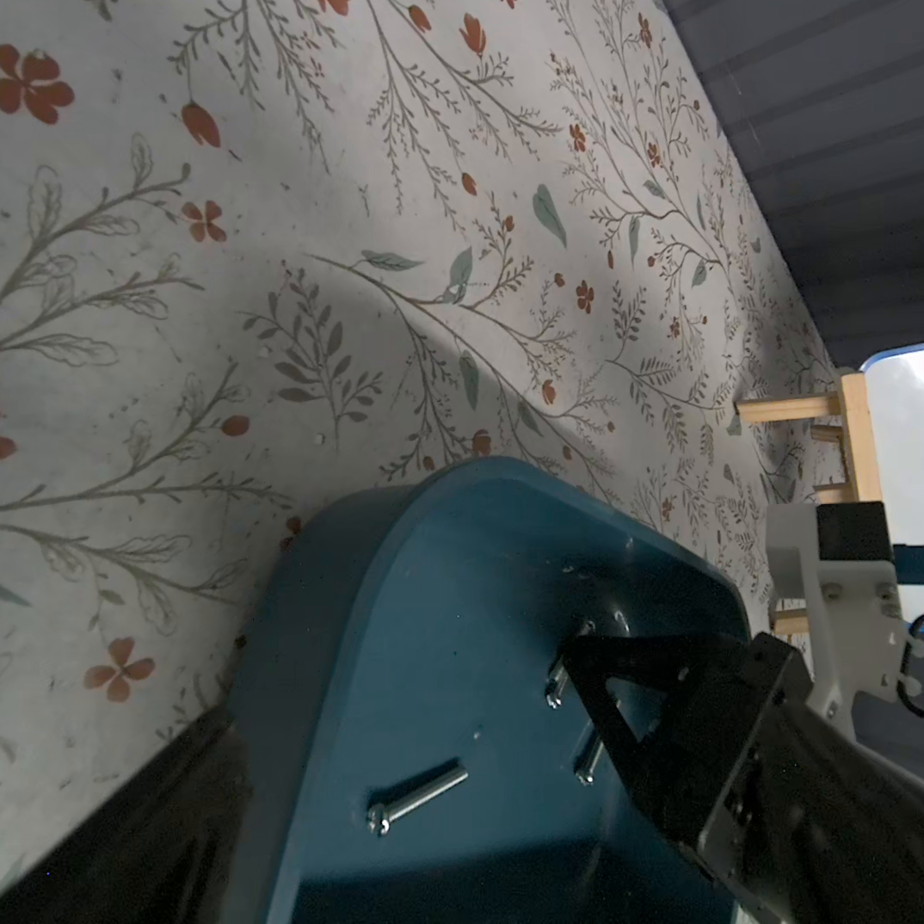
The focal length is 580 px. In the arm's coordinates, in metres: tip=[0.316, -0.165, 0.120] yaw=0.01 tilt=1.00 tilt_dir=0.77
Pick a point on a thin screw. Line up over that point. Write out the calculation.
Thin screw: pixel (387, 810)
Where the gripper would land: (237, 643)
Error right in the image ≈ 0.052 m
Error up in the image ≈ -0.058 m
Image right, in the arm's axes = (cos(yaw), sin(yaw)) = (cos(0.01), sin(0.01)) = (1.000, 0.010)
Image up, in the arm's axes = (-sin(yaw), cos(yaw)) = (-0.010, 1.000)
Move = error right · image right + error up · image up = 0.052 · (1.000, 0.010) + (-0.058) · (-0.010, 1.000) = (0.053, -0.057) m
New position = tip + move = (0.316, -0.165) + (0.053, -0.057) = (0.369, -0.222) m
Distance to move = √(0.053² + (-0.057)²) = 0.078 m
Already lined up (within 0.02 m)? 0.078 ≥ 0.02, so no
